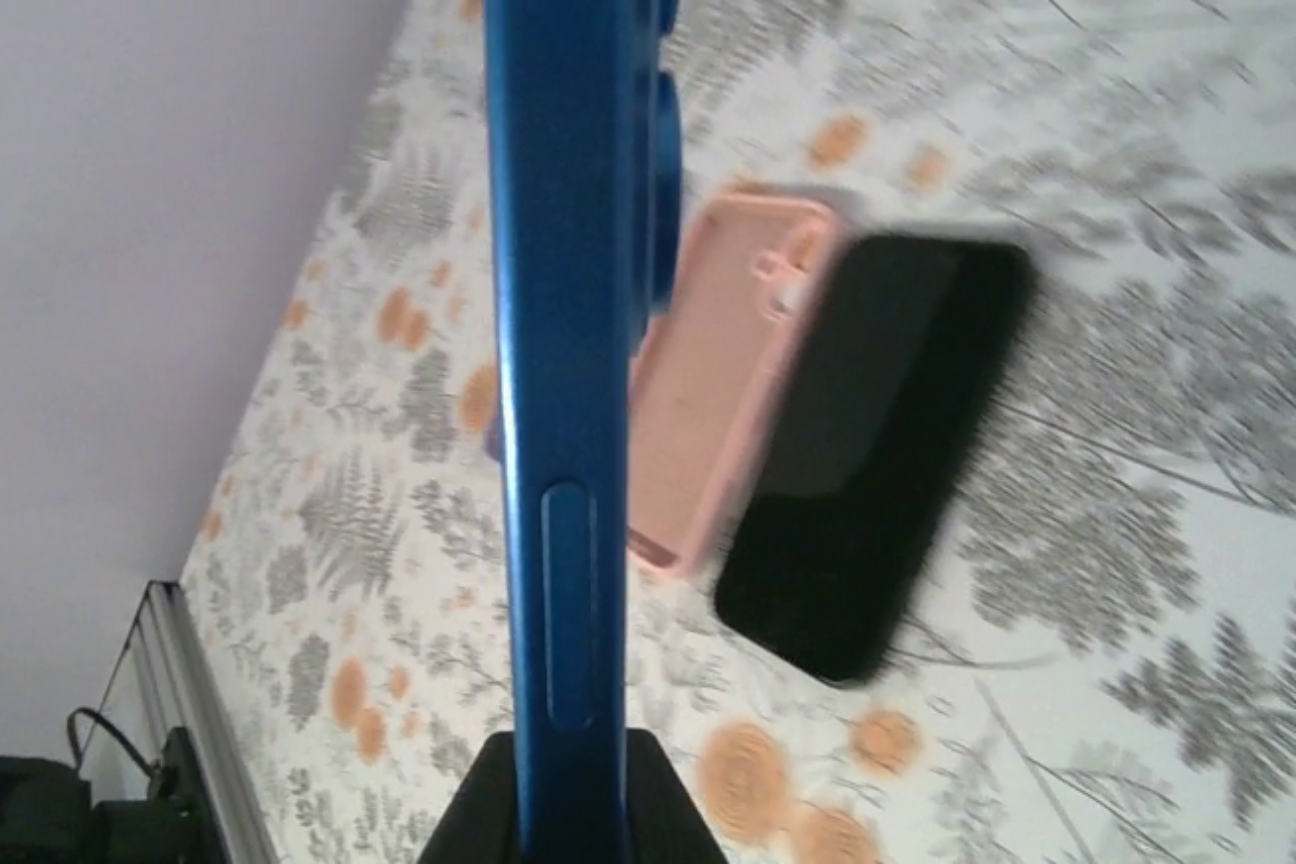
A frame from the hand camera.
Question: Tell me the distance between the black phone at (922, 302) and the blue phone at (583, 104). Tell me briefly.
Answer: approx 0.261 meters

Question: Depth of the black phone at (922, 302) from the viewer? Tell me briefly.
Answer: 0.275 meters, roughly.

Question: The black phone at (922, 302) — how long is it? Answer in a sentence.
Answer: It measures roughly 0.146 meters.

